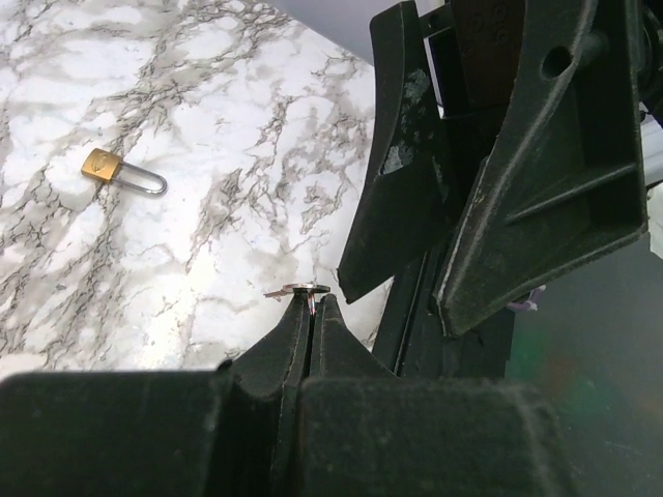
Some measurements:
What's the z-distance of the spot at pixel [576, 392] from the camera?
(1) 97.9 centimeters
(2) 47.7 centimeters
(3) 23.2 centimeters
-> 2
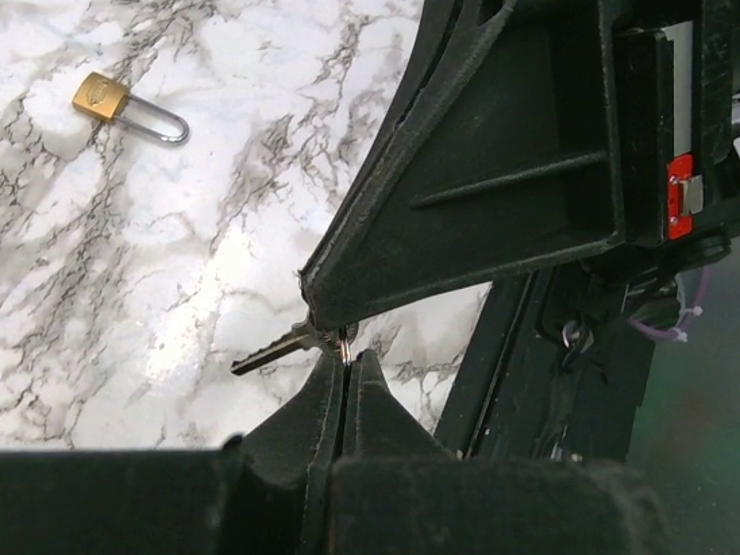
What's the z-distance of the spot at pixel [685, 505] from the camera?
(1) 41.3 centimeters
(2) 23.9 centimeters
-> 1
